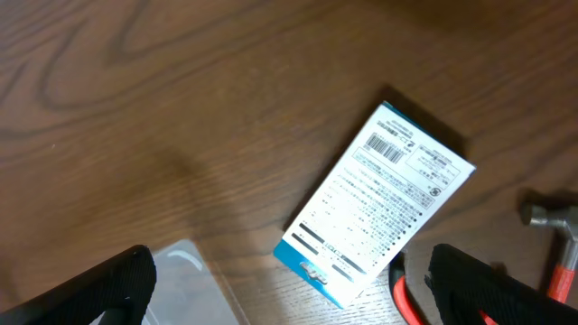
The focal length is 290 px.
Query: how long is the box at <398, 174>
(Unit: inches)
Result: 5.7 in
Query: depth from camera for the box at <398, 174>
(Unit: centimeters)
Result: 20.6 cm
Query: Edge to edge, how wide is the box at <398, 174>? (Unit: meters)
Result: 0.074 m
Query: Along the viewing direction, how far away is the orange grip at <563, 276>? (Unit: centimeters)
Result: 20.0 cm
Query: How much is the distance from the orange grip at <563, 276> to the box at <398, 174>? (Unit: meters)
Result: 0.131 m
